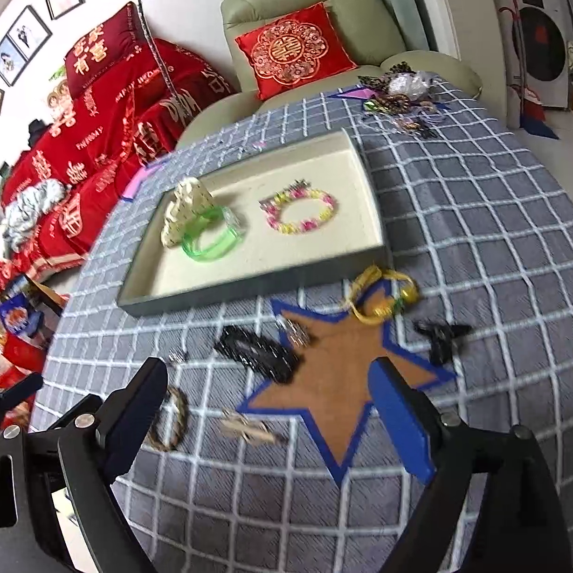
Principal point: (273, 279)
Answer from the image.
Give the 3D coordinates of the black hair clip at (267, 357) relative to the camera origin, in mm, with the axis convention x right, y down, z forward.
1, 56, 221
